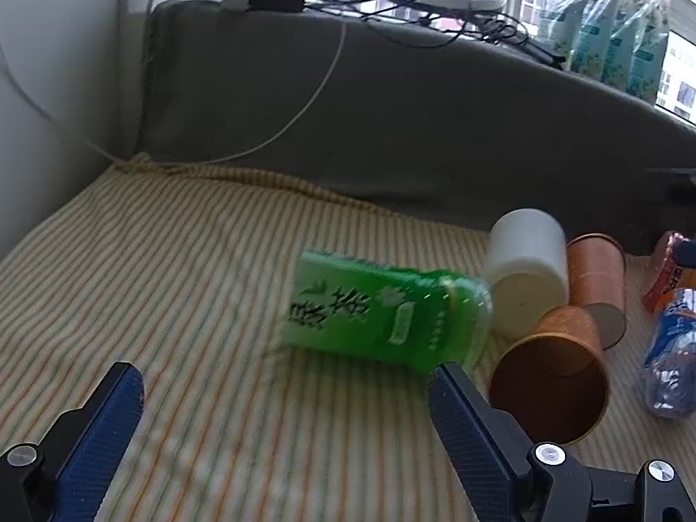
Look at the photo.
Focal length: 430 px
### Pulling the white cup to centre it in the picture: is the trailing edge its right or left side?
Right.

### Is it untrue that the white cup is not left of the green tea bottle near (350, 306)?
No.

